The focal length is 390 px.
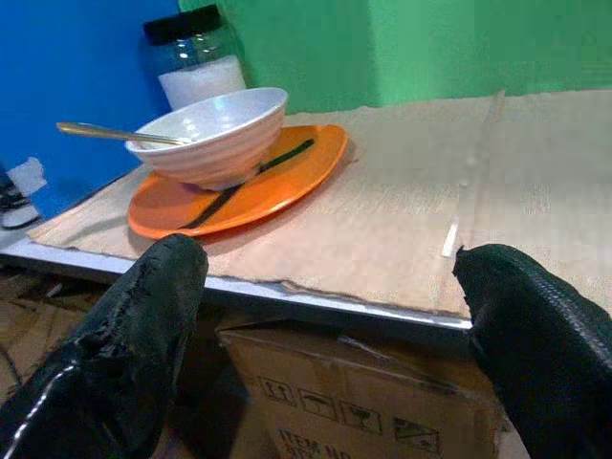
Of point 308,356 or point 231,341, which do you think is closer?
point 308,356

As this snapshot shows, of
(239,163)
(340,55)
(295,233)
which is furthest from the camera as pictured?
(340,55)

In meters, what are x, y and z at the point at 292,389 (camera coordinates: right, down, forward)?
(-0.017, 0.203, 0.476)

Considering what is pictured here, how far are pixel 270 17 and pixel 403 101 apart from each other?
19.7cm

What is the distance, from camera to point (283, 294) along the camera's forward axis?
0.225 m

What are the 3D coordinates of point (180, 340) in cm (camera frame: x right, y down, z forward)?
(-2.6, 2.4, 7.9)

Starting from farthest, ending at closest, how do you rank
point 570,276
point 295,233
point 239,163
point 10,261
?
1. point 10,261
2. point 239,163
3. point 295,233
4. point 570,276

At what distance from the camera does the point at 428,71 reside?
43.0 centimetres

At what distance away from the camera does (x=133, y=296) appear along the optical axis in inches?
2.73

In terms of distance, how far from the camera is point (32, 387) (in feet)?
0.173

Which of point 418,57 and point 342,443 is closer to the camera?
point 418,57

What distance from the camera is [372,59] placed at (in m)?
0.450

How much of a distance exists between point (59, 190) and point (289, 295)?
1.150ft

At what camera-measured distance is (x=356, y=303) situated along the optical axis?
0.676ft

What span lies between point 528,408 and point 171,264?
0.076 meters

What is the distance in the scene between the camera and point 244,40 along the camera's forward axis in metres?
0.514

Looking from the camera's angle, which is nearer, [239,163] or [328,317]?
[328,317]

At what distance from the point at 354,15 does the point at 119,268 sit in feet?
1.186

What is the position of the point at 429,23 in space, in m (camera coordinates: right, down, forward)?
(0.131, -0.213, 0.402)

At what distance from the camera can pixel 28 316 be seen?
0.527m

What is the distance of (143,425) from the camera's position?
6.4cm

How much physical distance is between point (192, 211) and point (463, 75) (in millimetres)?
320

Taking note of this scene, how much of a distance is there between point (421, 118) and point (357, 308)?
27.5 centimetres
